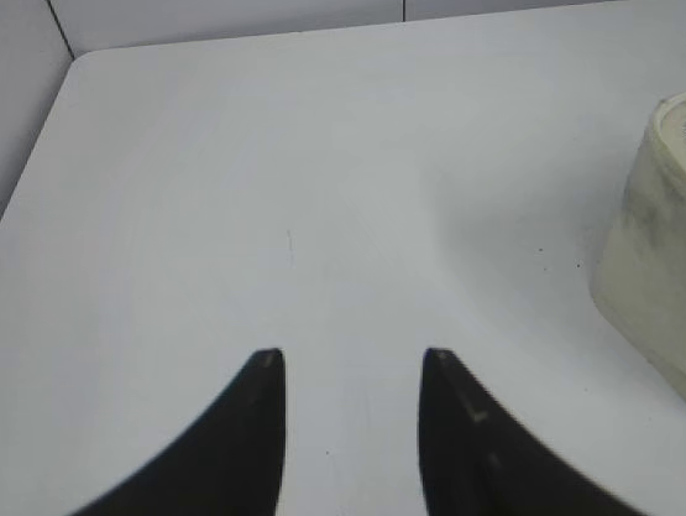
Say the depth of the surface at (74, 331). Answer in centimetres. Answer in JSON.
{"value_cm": 43.9}

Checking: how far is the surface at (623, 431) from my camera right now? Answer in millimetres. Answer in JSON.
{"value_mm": 370}

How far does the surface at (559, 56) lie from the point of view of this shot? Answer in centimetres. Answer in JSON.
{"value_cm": 62.3}

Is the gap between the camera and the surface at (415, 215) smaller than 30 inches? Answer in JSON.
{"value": true}

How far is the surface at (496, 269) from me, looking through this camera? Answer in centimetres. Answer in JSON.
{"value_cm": 45.1}

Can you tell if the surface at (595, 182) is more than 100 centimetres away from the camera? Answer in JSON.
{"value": false}

